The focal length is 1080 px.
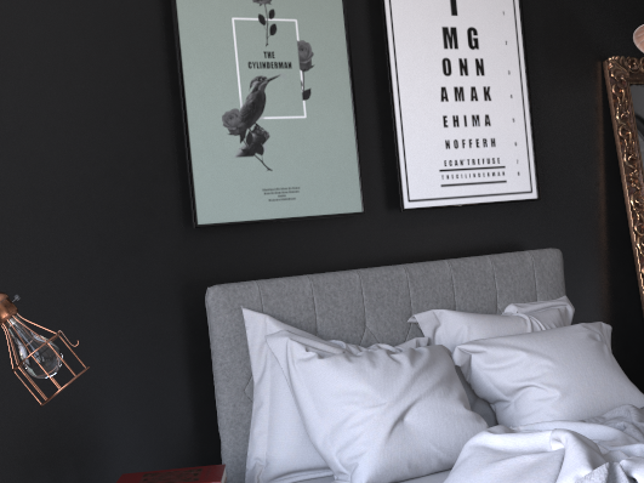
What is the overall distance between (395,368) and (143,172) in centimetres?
119

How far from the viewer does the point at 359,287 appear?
14.1ft

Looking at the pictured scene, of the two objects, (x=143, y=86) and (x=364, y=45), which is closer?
(x=143, y=86)

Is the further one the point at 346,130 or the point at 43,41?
the point at 346,130

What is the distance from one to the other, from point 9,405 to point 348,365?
1195 mm

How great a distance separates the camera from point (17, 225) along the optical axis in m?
3.76

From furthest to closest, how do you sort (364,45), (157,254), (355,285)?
(364,45) → (355,285) → (157,254)

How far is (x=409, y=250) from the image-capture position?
15.3ft

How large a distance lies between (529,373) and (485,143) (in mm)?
1210

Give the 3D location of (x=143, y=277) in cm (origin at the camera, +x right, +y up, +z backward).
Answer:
(-67, -13, -400)

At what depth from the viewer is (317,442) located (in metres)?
3.71

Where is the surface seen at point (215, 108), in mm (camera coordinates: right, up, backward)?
(-412, 511, -4139)

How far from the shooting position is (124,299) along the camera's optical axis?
3.95 m

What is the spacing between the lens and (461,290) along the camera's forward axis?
15.0 feet

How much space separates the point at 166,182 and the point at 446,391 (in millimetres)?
1302

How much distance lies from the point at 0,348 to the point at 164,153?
0.95 m

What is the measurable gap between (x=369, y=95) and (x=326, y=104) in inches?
10.3

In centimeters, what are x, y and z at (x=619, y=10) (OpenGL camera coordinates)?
(147, 114, -540)

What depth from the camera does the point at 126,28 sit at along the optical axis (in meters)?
4.02

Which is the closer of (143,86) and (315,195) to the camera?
(143,86)

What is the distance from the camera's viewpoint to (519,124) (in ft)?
16.2

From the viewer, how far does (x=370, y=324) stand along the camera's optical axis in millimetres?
4319

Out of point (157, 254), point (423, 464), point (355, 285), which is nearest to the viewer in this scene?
point (423, 464)
